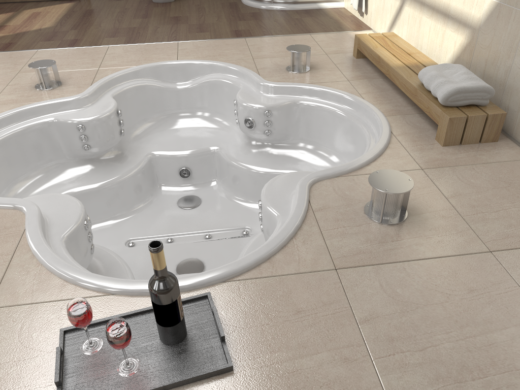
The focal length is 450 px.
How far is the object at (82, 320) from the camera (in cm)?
109.6
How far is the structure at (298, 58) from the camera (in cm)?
277.6
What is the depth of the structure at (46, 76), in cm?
262.2
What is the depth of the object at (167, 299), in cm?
107.7
